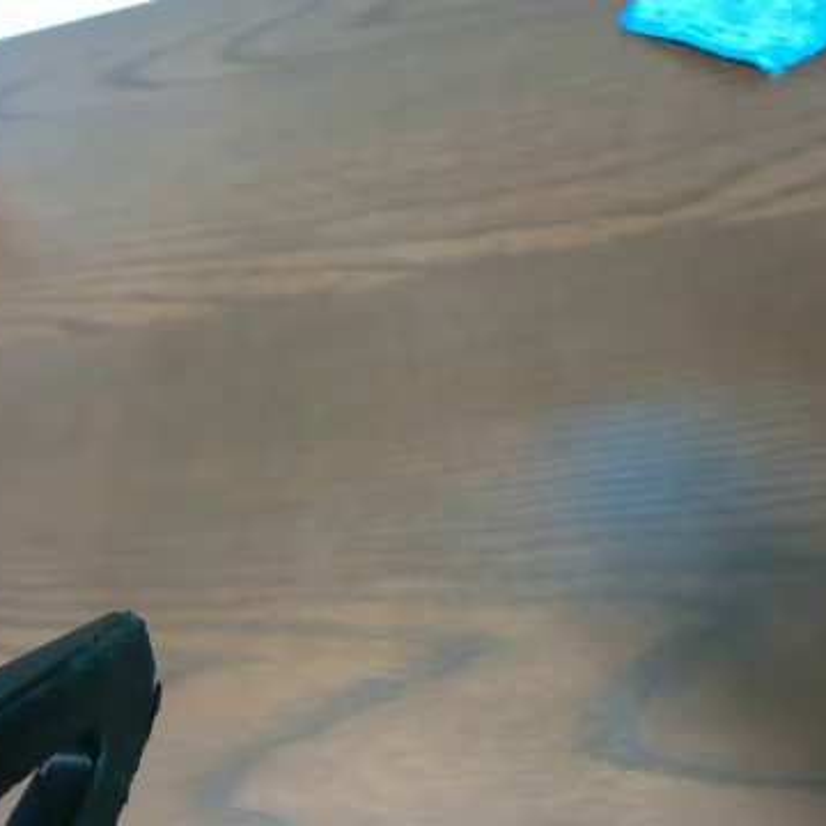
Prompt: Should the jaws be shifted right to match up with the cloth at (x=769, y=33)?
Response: Yep

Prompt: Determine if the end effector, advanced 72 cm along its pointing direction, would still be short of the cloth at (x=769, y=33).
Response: Nope

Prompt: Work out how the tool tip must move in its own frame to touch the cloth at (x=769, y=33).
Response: Right 13.2 cm / up 9.0 cm / forward 35.9 cm

